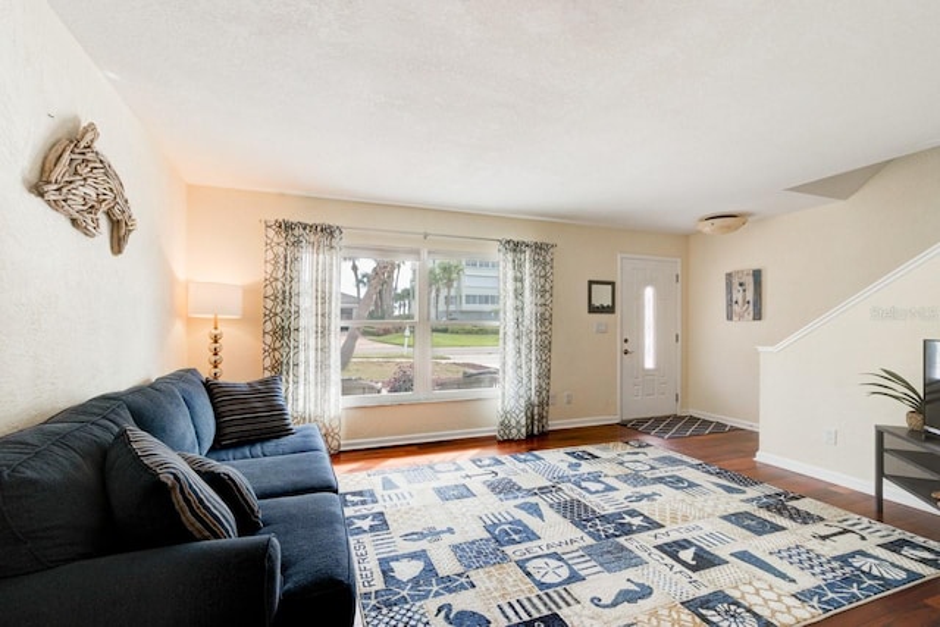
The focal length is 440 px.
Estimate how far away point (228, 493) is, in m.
1.560
